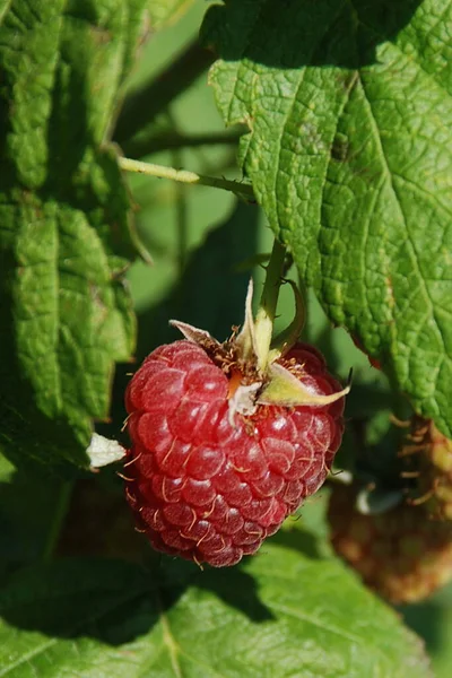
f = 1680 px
Query: What's the minimum gripper opening that fits around the ripe raspberry fruit @ x=225, y=443, in mm?
Result: 19
Query: How wide do my fingers need to spread to hold the calyx of raspberry @ x=259, y=362, in mm?
Result: 16
Query: Depth reading at the calyx of raspberry @ x=259, y=362, in mm?
Result: 149
